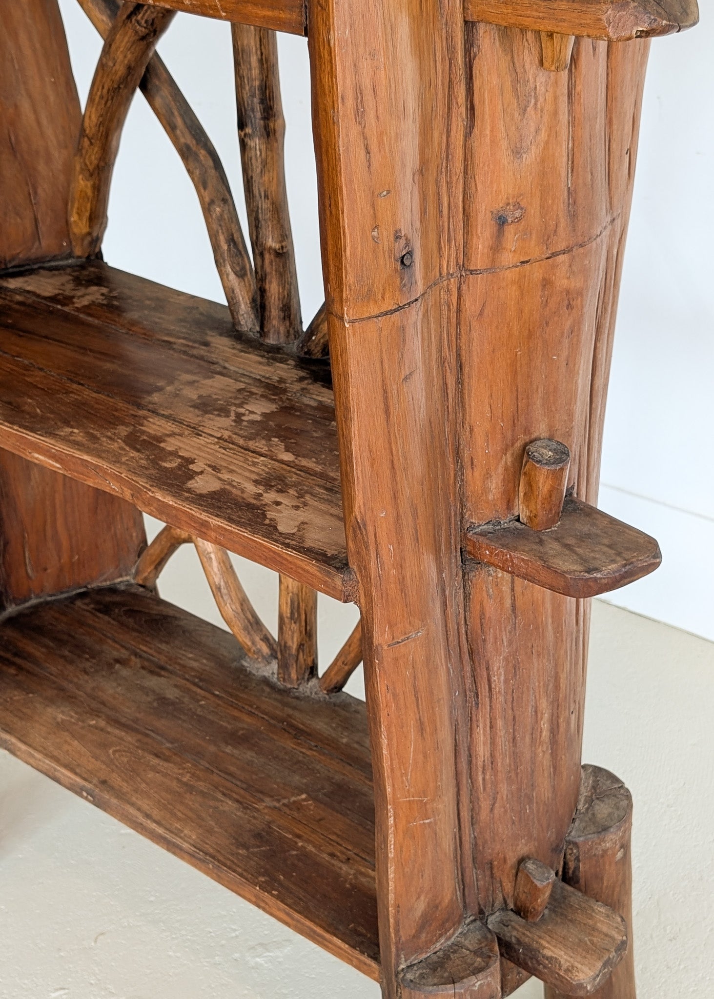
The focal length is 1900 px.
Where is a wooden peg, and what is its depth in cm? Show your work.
Position in the image: (543, 484)
Endpoints: (537, 529), (549, 441)
Size in pixels = √((549 - 537)² + (529 - 441)²) = 89 px
Actual size ≈ 6.5 cm
Depth = focal length · actual size / size in pixels = 1900 · 6.5 / 89 = 138.8 cm
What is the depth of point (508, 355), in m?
1.35
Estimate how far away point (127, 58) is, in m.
1.69
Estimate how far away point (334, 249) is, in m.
1.24
